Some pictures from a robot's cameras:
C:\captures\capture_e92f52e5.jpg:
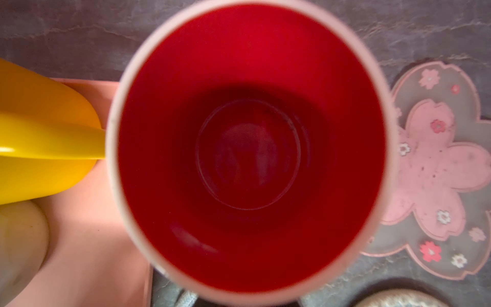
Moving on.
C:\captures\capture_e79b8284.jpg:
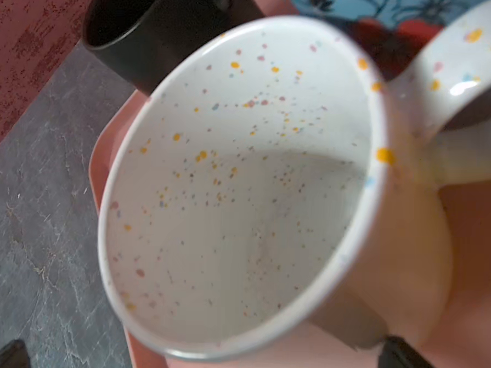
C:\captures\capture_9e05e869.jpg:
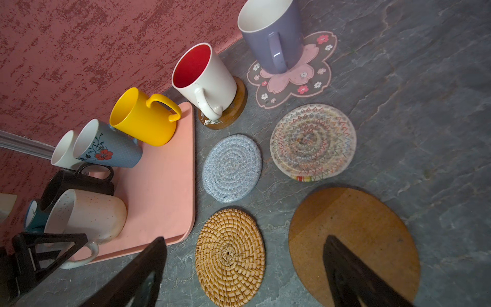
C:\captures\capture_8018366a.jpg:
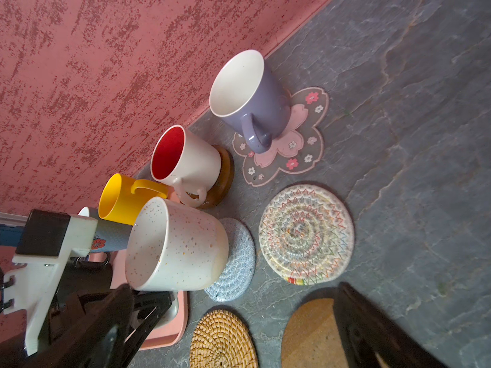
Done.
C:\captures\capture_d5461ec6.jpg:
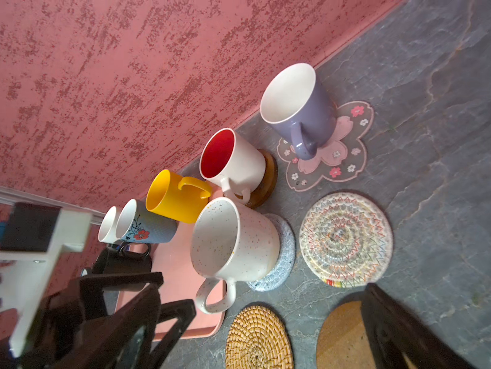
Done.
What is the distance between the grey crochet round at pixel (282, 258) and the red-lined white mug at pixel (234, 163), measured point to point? That's roughly 14.3 cm.
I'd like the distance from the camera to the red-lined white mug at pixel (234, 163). It's about 30.5 cm away.
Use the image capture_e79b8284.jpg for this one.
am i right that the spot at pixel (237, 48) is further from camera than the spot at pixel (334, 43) yes
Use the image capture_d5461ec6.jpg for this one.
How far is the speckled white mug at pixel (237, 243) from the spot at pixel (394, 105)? approx 25.7 cm
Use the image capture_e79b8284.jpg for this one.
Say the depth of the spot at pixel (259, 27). 10.7 cm.
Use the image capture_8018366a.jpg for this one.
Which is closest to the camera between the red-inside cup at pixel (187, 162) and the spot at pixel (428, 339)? The closer one is the spot at pixel (428, 339).
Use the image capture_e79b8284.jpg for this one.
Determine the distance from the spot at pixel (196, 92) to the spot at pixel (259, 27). ~3.2 cm
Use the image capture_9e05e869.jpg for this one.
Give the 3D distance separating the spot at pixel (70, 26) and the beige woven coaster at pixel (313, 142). About 51.5 cm.
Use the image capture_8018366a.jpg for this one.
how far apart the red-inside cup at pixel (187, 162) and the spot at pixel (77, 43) About 26.2 cm, straight-line.
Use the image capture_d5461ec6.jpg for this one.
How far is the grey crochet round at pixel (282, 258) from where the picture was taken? The depth is 28.7 cm.
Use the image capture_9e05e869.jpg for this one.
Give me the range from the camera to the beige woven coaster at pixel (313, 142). The depth is 22.7 cm.
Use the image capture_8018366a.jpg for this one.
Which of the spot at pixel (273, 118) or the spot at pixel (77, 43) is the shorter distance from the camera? Pretty sure it's the spot at pixel (273, 118).
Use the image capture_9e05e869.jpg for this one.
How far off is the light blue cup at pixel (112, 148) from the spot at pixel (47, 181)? I'd say 54.2 cm.
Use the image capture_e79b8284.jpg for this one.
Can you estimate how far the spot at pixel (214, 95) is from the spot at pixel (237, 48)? Looks like 1.9 cm.
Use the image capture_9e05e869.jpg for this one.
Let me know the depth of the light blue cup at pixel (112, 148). It's roughly 35.2 cm from the lens.
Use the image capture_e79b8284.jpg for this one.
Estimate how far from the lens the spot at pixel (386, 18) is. 9.6 cm, roughly.
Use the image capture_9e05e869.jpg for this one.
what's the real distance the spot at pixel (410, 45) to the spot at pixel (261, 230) Close to 29.0 cm.
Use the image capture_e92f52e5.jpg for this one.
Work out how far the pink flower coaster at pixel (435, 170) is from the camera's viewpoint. About 13.4 cm.
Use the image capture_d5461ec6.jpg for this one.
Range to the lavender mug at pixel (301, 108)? The lavender mug at pixel (301, 108) sits about 24.3 cm away.
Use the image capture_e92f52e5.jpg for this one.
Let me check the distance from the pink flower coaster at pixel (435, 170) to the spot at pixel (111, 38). They're about 28.6 cm apart.
